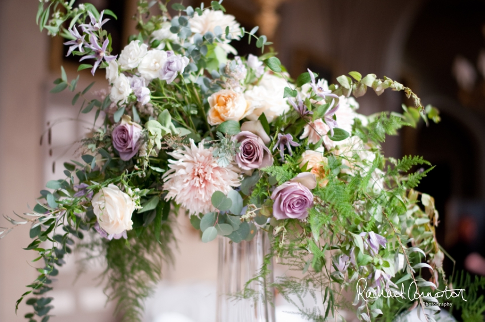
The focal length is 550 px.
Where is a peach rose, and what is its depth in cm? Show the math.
Position in the image: (227, 107)
Edges: (209, 110), (247, 102)
Size in the image = √((247 − 209)² + (110 − 102)²) = 39 px
Physical size ≈ 6.8 cm
Distance = focal length × physical size / size in the image = 550 × 6.8 / 39 = 95.9 cm
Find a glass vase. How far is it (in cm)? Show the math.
Position in the image: (238, 277)
Edges: (243, 240), (243, 321)
Size in the image = 321 − 240 = 81 px
Physical size ≈ 15.2 cm
Distance = focal length × physical size / size in the image = 550 × 15.2 / 81 = 103.2 cm
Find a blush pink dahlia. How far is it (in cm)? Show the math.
Position in the image: (197, 178)
Edges: (165, 174), (239, 184)
Size in the image = √((239 − 165)² + (184 − 174)²) = 75 px
Physical size ≈ 12.3 cm
Distance = focal length × physical size / size in the image = 550 × 12.3 / 75 = 90.2 cm
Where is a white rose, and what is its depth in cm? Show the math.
Position in the image: (113, 210)
Edges: (104, 187), (122, 232)
Size in the image = √((122 − 104)² + (232 − 187)²) = 48 px
Physical size ≈ 7.7 cm
Distance = focal length × physical size / size in the image = 550 × 7.7 / 48 = 88.2 cm
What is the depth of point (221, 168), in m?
0.916
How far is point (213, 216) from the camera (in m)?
0.917
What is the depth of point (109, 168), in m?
0.989
